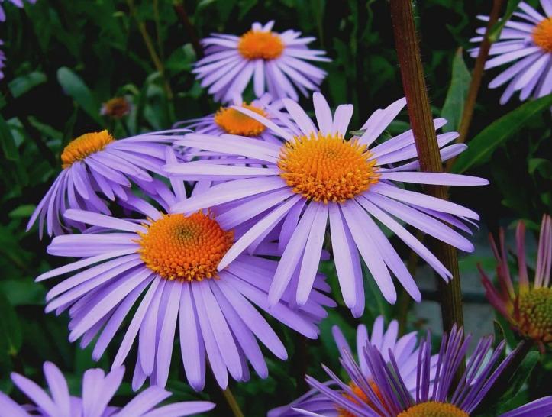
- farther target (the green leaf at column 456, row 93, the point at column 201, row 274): The green leaf at column 456, row 93
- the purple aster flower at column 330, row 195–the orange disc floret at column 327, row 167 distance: 0.4 cm
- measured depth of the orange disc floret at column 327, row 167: 14.1 cm
